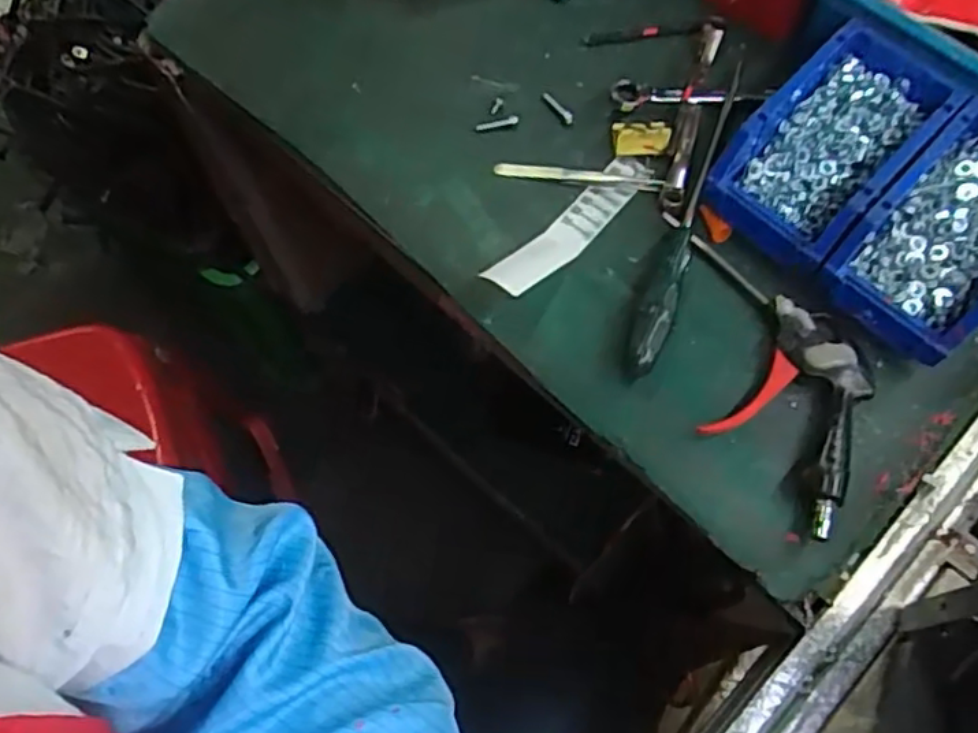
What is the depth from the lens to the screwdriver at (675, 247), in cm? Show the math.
Edges: (738, 65), (655, 363)
Real size parallel to the image plane ≈ 22.7 cm
Size in the image = √((738 - 655)² + (363 - 65)²) = 309 px
Focal length ≈ 800 px
Depth = focal length × real size / size in the image = 800 × 22.7 / 309 = 58.8 cm
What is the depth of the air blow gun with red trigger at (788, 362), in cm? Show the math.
Edges: (692, 235), (825, 542)
Real size parallel to the image plane ≈ 22.7 cm
Size in the image = √((825 - 692)² + (542 - 235)²) = 335 px
Depth = focal length × real size / size in the image = 800 × 22.7 / 335 = 54.2 cm
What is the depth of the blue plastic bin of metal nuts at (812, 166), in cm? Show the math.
Edges: (907, 51), (743, 237)
Real size parallel to the image plane ≈ 17.8 cm
Size in the image = √((907 - 743)² + (237 - 51)²) = 248 px
Depth = focal length × real size / size in the image = 800 × 17.8 / 248 = 57.4 cm
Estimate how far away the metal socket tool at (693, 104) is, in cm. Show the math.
Edges: (712, 19), (665, 214)
Real size parallel to the image plane ≈ 15.7 cm
Size in the image = √((712 - 665)² + (214 - 19)²) = 201 px
Depth = focal length × real size / size in the image = 800 × 15.7 / 201 = 62.5 cm
